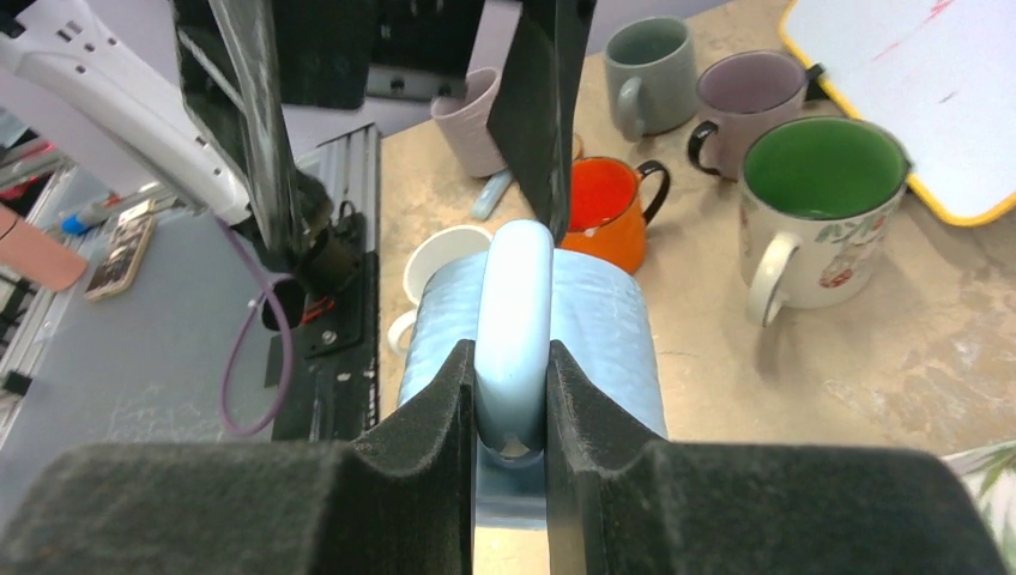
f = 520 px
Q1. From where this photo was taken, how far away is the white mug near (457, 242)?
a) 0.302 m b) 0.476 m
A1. b) 0.476 m

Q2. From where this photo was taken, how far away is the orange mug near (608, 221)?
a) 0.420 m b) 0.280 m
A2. a) 0.420 m

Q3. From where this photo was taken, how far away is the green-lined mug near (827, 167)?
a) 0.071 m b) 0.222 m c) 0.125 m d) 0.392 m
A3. d) 0.392 m

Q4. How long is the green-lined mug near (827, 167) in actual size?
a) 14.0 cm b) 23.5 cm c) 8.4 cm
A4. a) 14.0 cm

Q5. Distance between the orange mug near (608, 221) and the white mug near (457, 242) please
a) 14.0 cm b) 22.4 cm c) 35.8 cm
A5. a) 14.0 cm

